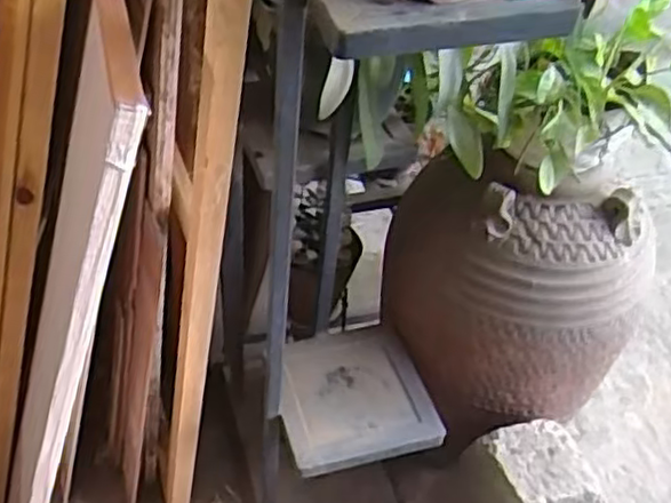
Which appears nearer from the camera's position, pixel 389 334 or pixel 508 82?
pixel 508 82

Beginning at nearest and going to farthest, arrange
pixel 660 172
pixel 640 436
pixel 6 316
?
1. pixel 6 316
2. pixel 640 436
3. pixel 660 172

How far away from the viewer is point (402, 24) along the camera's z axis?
59.0 centimetres

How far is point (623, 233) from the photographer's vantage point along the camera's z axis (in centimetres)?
100.7

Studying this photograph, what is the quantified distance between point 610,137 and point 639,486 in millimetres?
742

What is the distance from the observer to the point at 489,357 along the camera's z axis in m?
1.053

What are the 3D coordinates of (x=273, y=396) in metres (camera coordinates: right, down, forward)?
(-0.081, 0.190, 1.024)

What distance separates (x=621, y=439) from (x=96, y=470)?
0.960 meters

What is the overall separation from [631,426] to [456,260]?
2.289 ft

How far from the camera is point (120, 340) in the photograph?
46.13 inches

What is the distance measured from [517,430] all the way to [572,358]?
0.128 meters

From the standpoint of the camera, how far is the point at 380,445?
1.022 m

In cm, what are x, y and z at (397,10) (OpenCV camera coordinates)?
(4.8, -18.8, 61.4)

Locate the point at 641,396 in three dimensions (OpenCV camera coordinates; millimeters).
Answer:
(608, 288, 1581)

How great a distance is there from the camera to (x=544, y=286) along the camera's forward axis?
1002 mm

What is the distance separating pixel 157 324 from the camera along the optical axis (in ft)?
3.457

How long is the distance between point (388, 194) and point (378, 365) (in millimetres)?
316

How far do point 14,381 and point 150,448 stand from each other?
11.98 inches

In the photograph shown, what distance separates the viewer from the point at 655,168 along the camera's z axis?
2108 millimetres

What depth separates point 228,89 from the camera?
2.364ft

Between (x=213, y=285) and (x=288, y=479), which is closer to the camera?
(x=213, y=285)

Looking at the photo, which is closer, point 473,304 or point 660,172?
point 473,304

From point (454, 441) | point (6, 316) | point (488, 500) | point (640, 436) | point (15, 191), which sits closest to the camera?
point (15, 191)
